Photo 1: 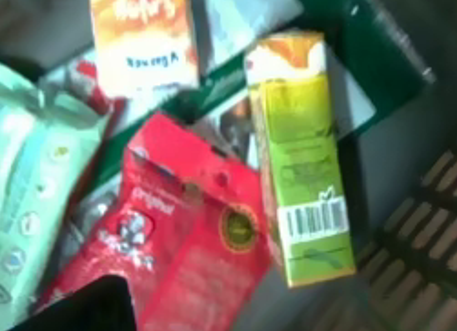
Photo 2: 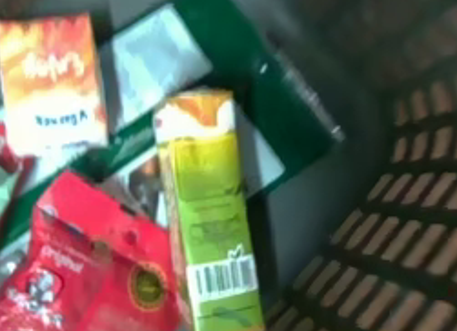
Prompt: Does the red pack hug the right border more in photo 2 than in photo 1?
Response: no

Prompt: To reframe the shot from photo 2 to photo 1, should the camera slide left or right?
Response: left

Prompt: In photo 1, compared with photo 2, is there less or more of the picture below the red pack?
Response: more

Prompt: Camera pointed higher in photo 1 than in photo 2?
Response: no

